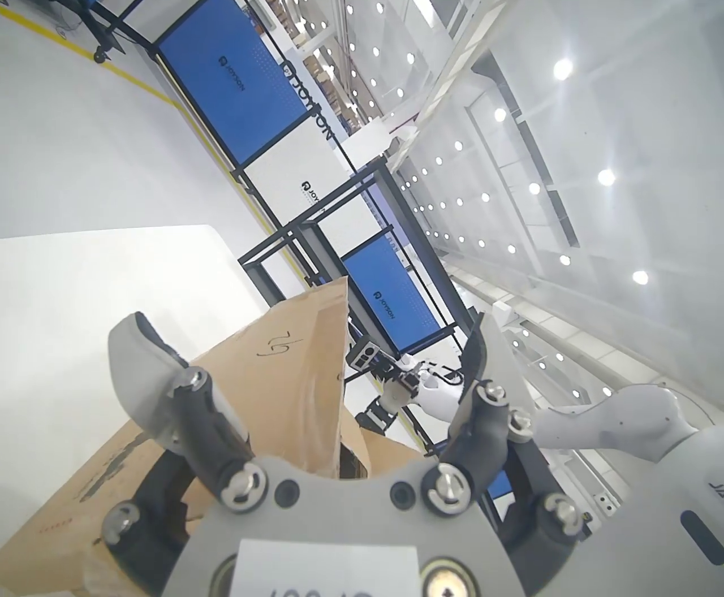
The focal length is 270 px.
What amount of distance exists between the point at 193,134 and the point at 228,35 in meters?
1.03

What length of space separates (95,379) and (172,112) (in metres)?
3.12

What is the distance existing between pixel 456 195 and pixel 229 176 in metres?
5.48

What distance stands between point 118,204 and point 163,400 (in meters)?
1.67

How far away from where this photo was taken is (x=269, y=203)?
2922 mm

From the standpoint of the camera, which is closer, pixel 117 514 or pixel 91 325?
pixel 117 514

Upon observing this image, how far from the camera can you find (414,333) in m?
3.31

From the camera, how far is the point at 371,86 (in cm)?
607.3

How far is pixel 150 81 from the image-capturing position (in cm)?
229.6

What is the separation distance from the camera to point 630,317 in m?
4.44

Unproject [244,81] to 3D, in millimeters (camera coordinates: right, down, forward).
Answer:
(-1016, -2224, 2588)

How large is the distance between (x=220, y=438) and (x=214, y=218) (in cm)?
233.2

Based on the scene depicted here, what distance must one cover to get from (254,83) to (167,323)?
3.17 m

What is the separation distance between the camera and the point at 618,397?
48.7 cm

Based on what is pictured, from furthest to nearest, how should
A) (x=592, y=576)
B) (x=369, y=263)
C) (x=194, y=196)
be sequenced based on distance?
(x=369, y=263) > (x=194, y=196) > (x=592, y=576)

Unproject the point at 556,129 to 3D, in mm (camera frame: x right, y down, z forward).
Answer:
(3428, -2828, 4126)

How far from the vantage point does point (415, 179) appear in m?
6.65

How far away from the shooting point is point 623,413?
1.510 ft

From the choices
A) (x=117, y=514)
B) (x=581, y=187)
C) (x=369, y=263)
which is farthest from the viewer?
(x=581, y=187)

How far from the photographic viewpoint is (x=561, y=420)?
0.53 metres

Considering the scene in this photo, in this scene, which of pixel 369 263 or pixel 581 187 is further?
pixel 581 187

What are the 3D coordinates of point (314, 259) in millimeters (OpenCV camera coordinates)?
(-106, -148, 925)

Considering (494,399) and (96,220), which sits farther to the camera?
(96,220)
